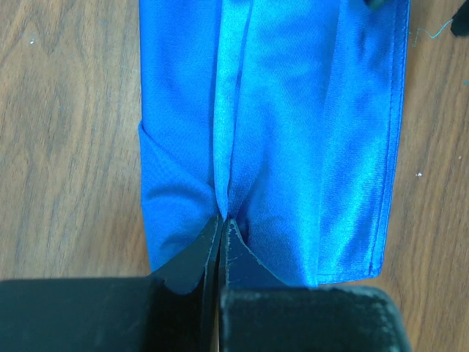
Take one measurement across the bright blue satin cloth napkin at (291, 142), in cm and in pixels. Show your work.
True size ≈ 14.2 cm
Opposite edges: (140, 141), (397, 143)
Size in the image = √((397 − 140)² + (143 − 141)²) = 257 px
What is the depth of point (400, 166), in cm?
17.1
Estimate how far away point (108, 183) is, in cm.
14.7
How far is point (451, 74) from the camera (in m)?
0.175
